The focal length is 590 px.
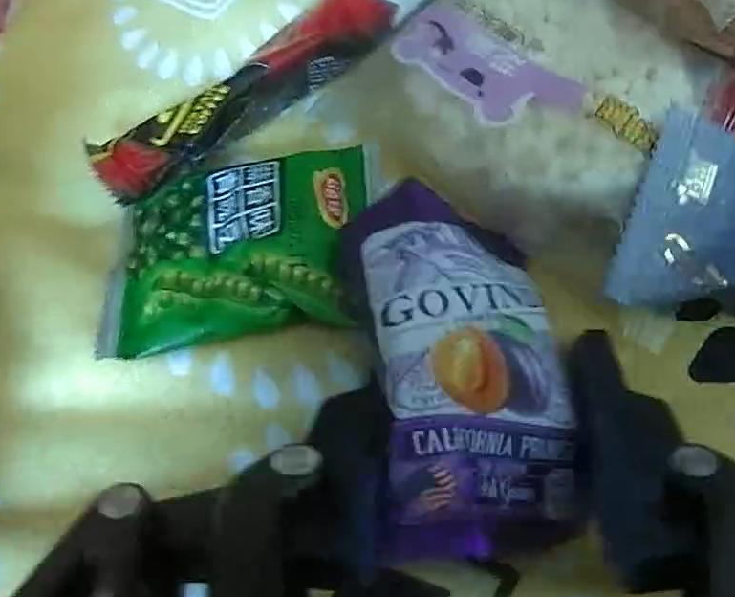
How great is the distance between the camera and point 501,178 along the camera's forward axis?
0.119 metres

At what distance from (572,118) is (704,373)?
64 mm

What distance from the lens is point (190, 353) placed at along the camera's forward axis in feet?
0.413

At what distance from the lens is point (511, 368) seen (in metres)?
0.094

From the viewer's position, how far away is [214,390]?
12.2 cm

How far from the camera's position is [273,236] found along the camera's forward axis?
132mm

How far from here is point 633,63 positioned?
12.6 cm

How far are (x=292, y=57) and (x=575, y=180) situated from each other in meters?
0.079

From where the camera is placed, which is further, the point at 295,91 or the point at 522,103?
the point at 295,91

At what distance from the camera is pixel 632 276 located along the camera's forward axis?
109mm

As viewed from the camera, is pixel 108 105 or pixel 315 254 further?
pixel 108 105

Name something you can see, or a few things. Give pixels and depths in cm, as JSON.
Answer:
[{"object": "green pea bag", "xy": [228, 261], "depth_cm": 13.1}, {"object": "purple prune packet", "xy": [467, 357], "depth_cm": 9.4}]

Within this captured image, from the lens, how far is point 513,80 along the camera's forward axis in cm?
12.4

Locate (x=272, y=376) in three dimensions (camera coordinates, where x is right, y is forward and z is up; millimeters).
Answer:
(-20, 123, -17)

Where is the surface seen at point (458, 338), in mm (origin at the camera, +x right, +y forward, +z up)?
(15, 96, -7)

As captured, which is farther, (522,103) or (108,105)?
(108,105)

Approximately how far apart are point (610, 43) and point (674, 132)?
3.3 centimetres
